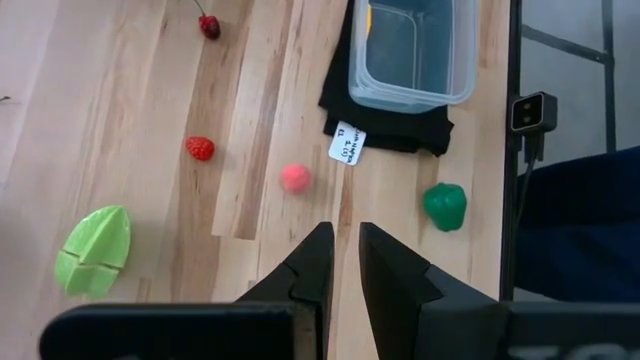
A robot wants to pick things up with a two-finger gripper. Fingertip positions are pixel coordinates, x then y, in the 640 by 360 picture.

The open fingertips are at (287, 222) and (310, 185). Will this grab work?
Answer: No

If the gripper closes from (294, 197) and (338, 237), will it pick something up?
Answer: No

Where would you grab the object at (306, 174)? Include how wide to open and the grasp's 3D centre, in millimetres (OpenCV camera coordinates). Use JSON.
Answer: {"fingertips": [[281, 160], [305, 197]], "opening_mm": 47, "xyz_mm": [-31, -4, 351]}

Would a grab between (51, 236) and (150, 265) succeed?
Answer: Yes

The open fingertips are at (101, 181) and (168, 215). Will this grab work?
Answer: No

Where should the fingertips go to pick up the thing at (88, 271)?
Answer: [[66, 230], [143, 263]]

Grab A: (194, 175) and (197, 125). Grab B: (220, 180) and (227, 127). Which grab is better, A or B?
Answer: A

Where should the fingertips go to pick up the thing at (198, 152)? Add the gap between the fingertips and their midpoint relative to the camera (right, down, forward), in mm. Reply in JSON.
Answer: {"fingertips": [[200, 171], [202, 130]], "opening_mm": 42, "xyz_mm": [-122, -33, 328]}

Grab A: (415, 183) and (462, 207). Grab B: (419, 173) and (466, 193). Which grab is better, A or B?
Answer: A

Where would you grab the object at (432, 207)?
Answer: [[422, 181], [455, 236]]

